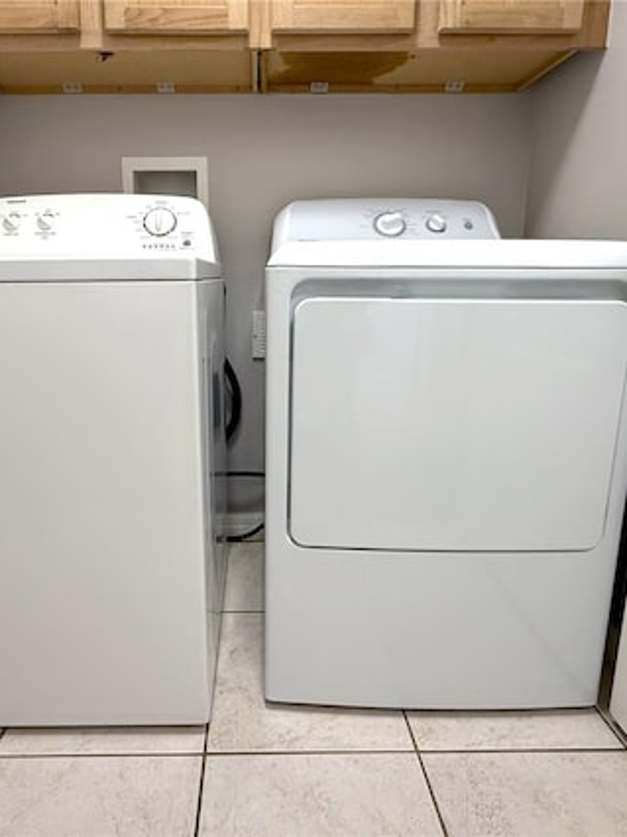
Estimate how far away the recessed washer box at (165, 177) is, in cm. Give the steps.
Edges: (122, 179), (209, 179)
Physical span ≈ 26.1 cm
Span in pixels = 209 − 122 = 87 px
Focal length ≈ 560 px
Distance from the camera = focal length × physical span / span in pixels = 560 × 26.1 / 87 = 168.0 cm
